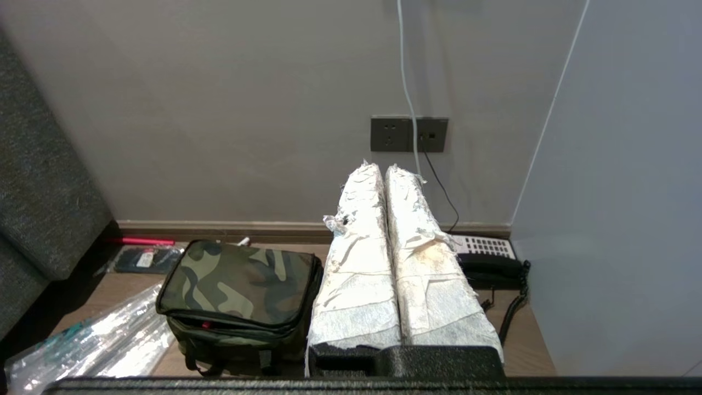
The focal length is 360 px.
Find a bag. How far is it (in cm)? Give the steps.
Location: (241, 282)
Endpoints: (228, 368), (244, 245)
Size in the image = sqrt((244 - 228)^2 + (368 - 245)^2) = 124 px
Real size: about 27.0 cm
Distance = focal length * real size / size in the image = 360 * 27.0 / 124 = 78.4 cm
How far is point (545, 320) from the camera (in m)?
0.817
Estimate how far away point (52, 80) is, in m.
0.774
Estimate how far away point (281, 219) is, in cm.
103.2
